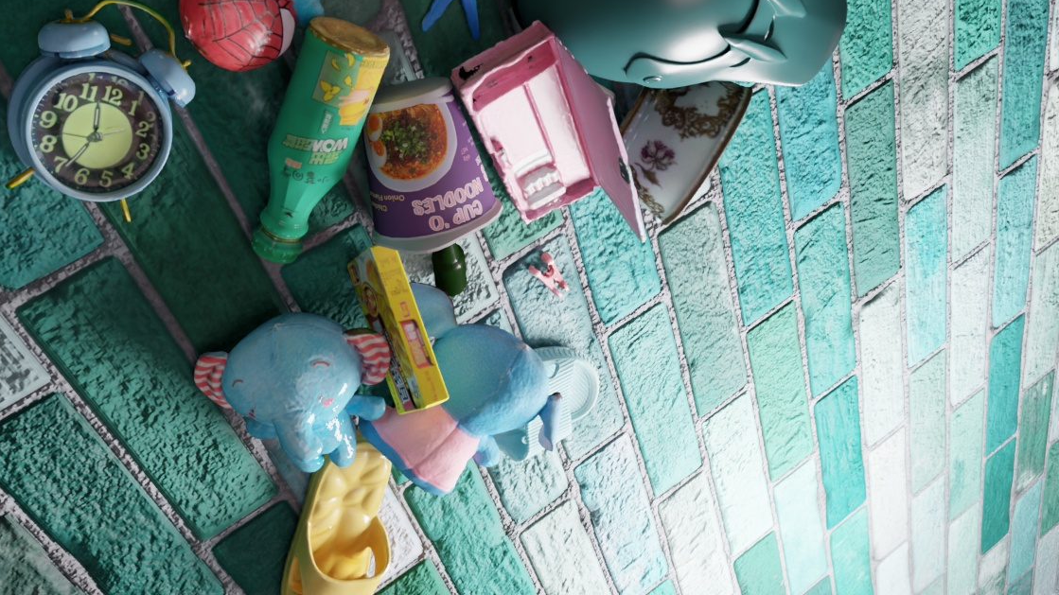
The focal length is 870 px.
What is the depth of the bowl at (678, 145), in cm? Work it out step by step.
Endpoints: (748, 87), (663, 224)
Physical span ≈ 16.4 cm
Apparent span = √((748 - 663)² + (224 - 87)²) = 161 px
Depth = focal length × physical span / apparent span = 870 × 16.4 / 161 = 88.6 cm
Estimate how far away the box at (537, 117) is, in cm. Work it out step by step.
Endpoints: (533, 22), (643, 240)
Physical span ≈ 21.8 cm
Apparent span = √((643 - 533)² + (240 - 22)²) = 244 px
Depth = focal length × physical span / apparent span = 870 × 21.8 / 244 = 77.7 cm
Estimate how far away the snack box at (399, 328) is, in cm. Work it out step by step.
Endpoints: (369, 247), (425, 408)
Physical span ≈ 15.7 cm
Apparent span = √((425 - 369)² + (408 - 247)²) = 170 px
Depth = focal length × physical span / apparent span = 870 × 15.7 / 170 = 80.3 cm
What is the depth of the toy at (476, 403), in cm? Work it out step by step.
Endpoints: (412, 284), (551, 447)
Physical span ≈ 21.3 cm
Apparent span = √((551 - 412)² + (447 - 284)²) = 214 px
Depth = focal length × physical span / apparent span = 870 × 21.3 / 214 = 86.6 cm
